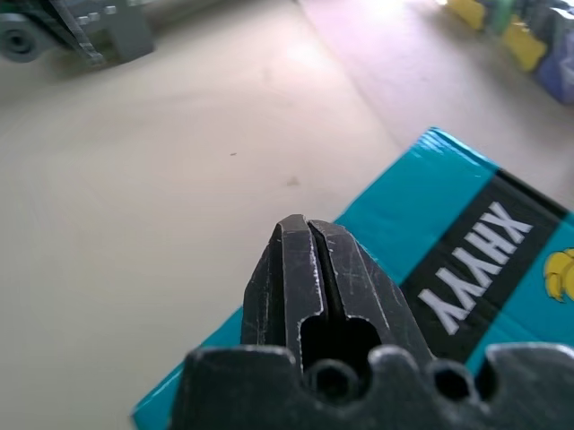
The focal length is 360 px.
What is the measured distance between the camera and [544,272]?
0.553ft

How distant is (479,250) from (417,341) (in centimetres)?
13.3

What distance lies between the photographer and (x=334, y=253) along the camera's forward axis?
7.6 cm

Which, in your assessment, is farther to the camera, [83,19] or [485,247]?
[83,19]

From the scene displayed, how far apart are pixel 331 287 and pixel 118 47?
14.38 inches

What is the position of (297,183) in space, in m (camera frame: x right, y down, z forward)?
(0.010, -0.023, 0.279)

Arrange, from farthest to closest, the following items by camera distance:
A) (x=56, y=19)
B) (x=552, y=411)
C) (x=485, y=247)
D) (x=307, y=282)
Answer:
1. (x=56, y=19)
2. (x=485, y=247)
3. (x=307, y=282)
4. (x=552, y=411)

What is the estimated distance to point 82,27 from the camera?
1.011 ft

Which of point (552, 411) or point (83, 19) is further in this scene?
point (83, 19)

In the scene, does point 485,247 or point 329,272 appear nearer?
point 329,272

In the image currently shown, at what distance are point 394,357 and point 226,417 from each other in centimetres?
2.8

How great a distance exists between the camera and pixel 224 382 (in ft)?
0.171

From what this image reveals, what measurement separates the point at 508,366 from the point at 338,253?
0.035 metres

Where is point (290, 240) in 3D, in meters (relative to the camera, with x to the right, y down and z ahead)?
(0.001, 0.006, 0.080)

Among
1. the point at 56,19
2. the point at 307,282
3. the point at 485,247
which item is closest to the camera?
the point at 307,282

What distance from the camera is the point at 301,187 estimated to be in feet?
0.907

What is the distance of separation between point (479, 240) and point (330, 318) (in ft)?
0.463

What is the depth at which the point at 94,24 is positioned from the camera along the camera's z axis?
1.022ft

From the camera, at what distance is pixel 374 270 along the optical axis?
73mm

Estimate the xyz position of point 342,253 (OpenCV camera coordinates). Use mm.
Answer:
(12, 9, 76)

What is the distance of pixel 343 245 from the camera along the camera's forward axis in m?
0.079

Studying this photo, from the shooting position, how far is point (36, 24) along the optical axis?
0.295 meters
